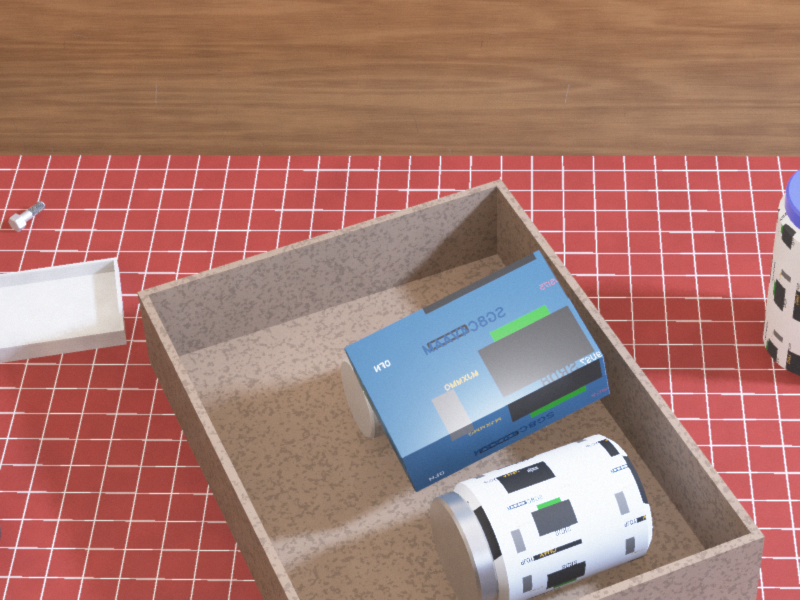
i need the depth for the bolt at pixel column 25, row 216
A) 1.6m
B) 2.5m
A
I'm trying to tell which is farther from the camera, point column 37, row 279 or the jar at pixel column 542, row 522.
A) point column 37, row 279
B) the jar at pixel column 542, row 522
A
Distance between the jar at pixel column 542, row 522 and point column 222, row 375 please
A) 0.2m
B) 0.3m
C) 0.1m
B
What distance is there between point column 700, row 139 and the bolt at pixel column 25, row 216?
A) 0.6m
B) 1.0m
A
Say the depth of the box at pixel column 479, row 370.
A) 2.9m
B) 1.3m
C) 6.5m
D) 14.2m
B
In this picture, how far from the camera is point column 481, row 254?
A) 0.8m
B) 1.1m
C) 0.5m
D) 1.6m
D
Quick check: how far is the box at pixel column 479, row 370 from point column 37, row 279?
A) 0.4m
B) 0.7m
A
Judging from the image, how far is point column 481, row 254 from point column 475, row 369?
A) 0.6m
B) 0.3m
B
